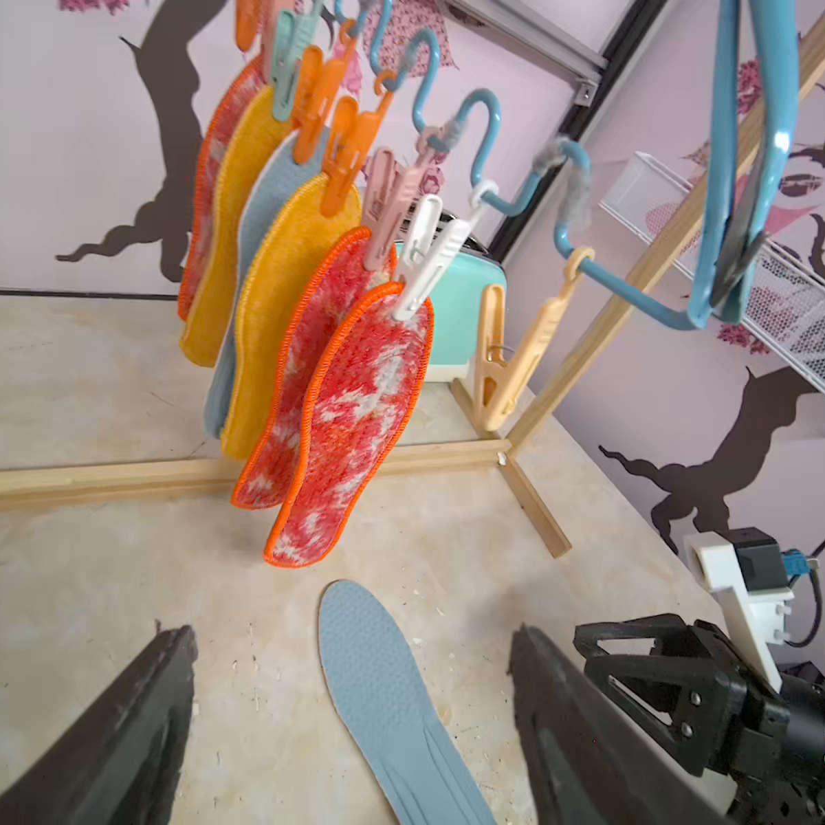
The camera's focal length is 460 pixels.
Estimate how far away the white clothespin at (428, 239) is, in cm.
23.4
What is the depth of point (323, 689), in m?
0.361
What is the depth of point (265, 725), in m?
0.331
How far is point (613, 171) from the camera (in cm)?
76.5
